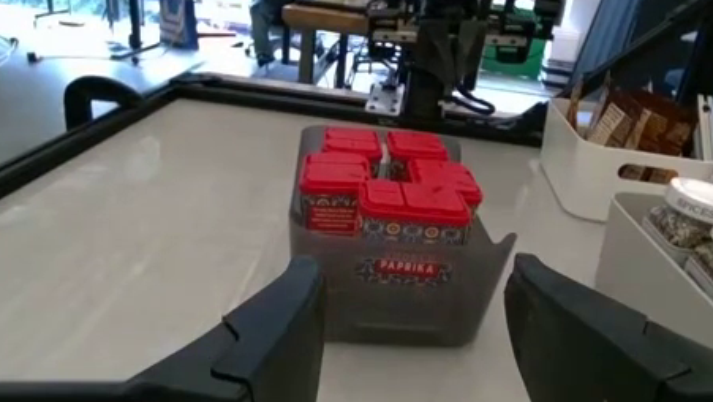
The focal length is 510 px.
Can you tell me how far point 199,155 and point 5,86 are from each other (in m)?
3.339

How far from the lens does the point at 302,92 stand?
0.750 m

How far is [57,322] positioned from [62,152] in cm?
23.5

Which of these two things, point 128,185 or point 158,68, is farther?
point 158,68

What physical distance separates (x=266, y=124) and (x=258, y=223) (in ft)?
0.768

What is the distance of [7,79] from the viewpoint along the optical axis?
10.654ft

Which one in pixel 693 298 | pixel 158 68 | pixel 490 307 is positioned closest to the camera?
pixel 693 298

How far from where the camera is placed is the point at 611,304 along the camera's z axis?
3.15 inches

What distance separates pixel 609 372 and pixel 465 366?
0.254m

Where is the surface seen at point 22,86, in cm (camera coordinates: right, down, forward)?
(-205.2, -70.7, 316.3)

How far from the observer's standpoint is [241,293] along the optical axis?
34.2cm

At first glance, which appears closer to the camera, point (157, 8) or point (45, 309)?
point (45, 309)

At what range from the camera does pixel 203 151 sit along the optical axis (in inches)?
20.95

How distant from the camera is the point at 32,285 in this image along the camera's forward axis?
327mm

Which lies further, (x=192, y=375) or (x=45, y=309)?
(x=45, y=309)

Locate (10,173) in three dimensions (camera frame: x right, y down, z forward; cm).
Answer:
(-28.5, -2.3, 42.5)

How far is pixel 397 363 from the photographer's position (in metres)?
0.304

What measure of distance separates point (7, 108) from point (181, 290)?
3133 millimetres

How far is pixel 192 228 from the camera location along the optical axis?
1.324 ft

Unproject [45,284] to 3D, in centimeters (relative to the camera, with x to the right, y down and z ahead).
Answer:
(-19.9, 5.3, 33.0)

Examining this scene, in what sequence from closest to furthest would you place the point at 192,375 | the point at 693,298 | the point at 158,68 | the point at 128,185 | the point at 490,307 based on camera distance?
the point at 192,375, the point at 693,298, the point at 490,307, the point at 128,185, the point at 158,68

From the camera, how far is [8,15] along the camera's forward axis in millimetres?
3842

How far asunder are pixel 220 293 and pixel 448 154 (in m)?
0.192
